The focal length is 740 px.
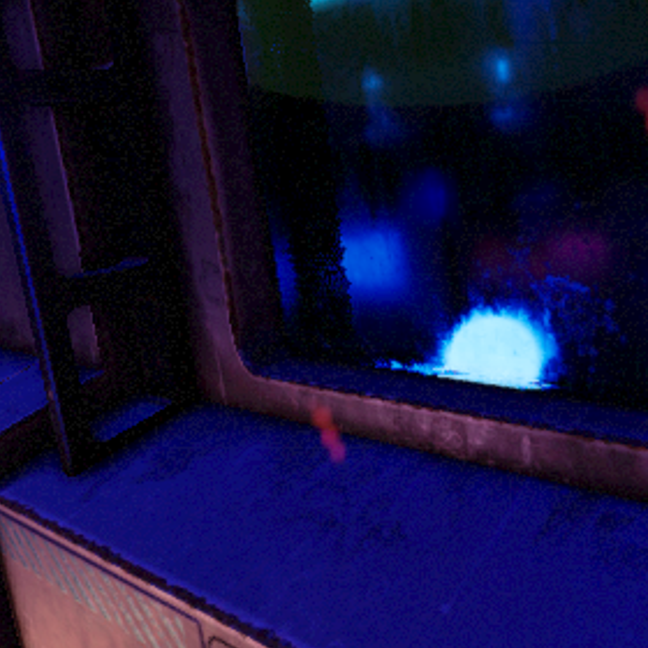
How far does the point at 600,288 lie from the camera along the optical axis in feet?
4.89

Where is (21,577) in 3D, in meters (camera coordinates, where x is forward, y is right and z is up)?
(2.34, -0.82, -0.72)

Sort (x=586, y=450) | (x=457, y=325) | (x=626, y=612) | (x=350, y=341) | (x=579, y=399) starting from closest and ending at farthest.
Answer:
(x=626, y=612)
(x=586, y=450)
(x=579, y=399)
(x=457, y=325)
(x=350, y=341)

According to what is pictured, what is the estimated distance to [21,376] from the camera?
2853 mm

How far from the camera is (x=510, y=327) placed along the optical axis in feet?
5.56

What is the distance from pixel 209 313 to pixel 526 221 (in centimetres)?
107

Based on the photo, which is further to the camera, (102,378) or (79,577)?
(102,378)

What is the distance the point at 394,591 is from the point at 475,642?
21cm

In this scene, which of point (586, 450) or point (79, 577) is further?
point (79, 577)

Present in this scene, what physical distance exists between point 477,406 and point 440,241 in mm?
419

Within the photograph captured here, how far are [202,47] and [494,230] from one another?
99 centimetres

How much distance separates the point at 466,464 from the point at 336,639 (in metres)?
0.49

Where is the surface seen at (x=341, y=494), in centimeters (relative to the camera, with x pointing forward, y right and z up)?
(173, 5, -39)

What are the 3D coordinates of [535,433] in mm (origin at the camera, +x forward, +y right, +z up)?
(1496, 447, -230)

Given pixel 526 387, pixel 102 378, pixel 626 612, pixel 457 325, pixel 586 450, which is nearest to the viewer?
pixel 626 612

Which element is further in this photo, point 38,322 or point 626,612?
point 38,322

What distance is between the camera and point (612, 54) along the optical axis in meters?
1.35

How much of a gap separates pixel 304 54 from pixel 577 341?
1.06 meters

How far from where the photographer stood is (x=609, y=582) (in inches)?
47.8

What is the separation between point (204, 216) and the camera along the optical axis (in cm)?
220

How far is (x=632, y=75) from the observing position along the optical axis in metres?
1.33

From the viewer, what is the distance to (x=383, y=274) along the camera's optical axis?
6.47 ft

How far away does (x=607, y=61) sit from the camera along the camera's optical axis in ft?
4.46
